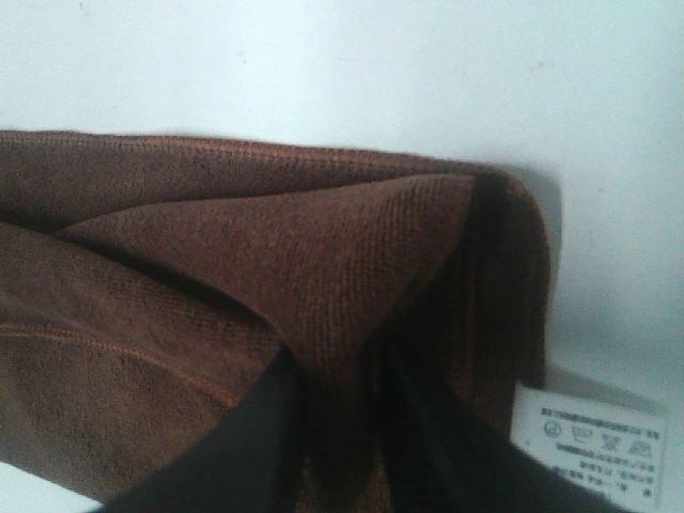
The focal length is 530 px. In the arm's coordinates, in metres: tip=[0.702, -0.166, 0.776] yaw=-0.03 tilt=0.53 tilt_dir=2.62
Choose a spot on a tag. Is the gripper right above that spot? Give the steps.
Tag: at (588, 429)
Going straight down, the gripper lands at: (400, 332)
Error right in the image ≈ 0.050 m
Error up in the image ≈ -0.018 m
Image right, in the arm's axes = (cos(yaw), sin(yaw)) = (cos(-0.03), sin(-0.03)) = (1.000, -0.030)
Image up, in the arm's axes = (-sin(yaw), cos(yaw)) = (0.030, 1.000)
Move = error right × image right + error up × image up = 0.050 × (1.000, -0.030) + (-0.018) × (0.030, 1.000) = (0.049, -0.019) m
Goal = tip + move = (0.702, -0.166) + (0.049, -0.019) = (0.751, -0.185) m
Length of the move = √(0.049² + (-0.019)²) = 0.053 m
Lined up (within 0.02 m)? 0.053 ≥ 0.02, so no
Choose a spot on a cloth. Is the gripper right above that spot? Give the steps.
Cloth: at (215, 258)
Going straight down, the gripper lands at: (400, 332)
Error right in the image ≈ -0.035 m
Error up in the image ≈ 0.024 m
Image right, in the arm's axes = (cos(yaw), sin(yaw)) = (cos(-0.03), sin(-0.03)) = (1.000, -0.030)
Image up, in the arm's axes = (-sin(yaw), cos(yaw)) = (0.030, 1.000)
Move = error right × image right + error up × image up = -0.035 × (1.000, -0.030) + 0.024 × (0.030, 1.000) = (-0.034, 0.025) m
Goal = tip + move = (0.702, -0.166) + (-0.034, 0.025) = (0.668, -0.141) m
Length of the move = √((-0.034)² + 0.025²) = 0.042 m
Lined up (within 0.02 m)? 0.042 ≥ 0.02, so no
